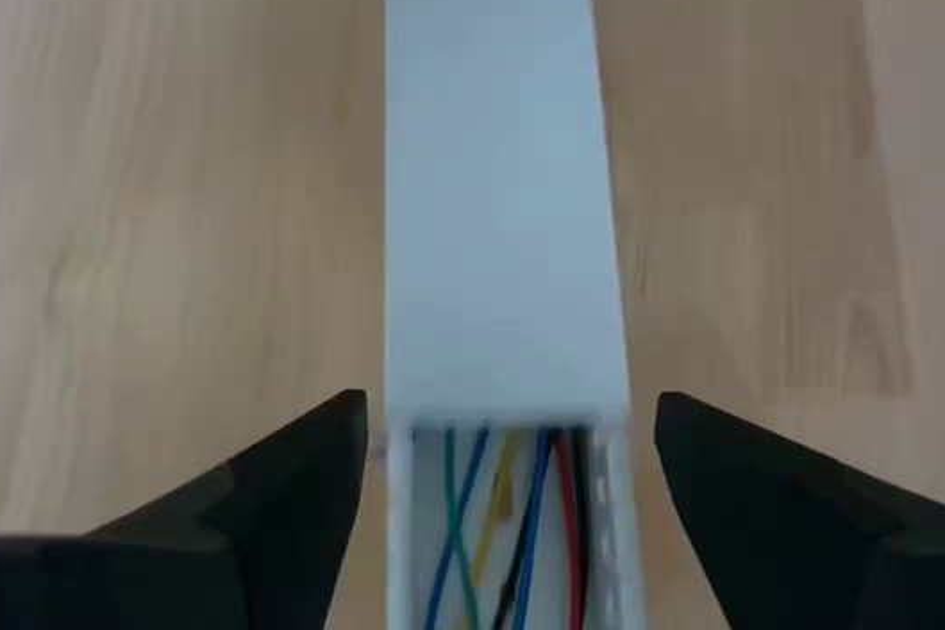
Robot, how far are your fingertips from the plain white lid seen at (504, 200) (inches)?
About 1.8 inches straight-line.
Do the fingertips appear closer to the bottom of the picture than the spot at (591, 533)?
No.
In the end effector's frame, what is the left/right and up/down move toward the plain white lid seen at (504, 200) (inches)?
The gripper should go 0.1 inches left and 1.4 inches up.
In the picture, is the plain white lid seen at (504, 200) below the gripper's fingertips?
No.
